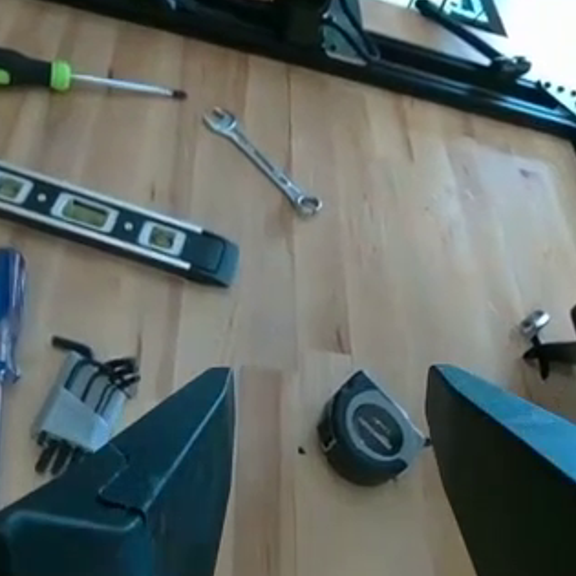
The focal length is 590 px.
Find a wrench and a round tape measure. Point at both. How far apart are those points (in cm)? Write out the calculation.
Wrench: pixel (222, 121), depth ≈ 54.3 cm
Round tape measure: pixel (372, 439), depth ≈ 37.6 cm
Gap in the image plane ≈ 27.3 cm
Depth gap = 54.3 − 37.6 = 16.7 cm
Straight-line distance = √(gap in the image plane² + depth gap²) = √(27.3² + 16.7²) = 32.0 cm
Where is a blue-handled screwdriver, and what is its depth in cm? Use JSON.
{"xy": [2, 298], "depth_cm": 36.6}
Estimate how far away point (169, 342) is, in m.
0.41
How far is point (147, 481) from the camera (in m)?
0.07
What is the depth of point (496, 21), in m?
1.04
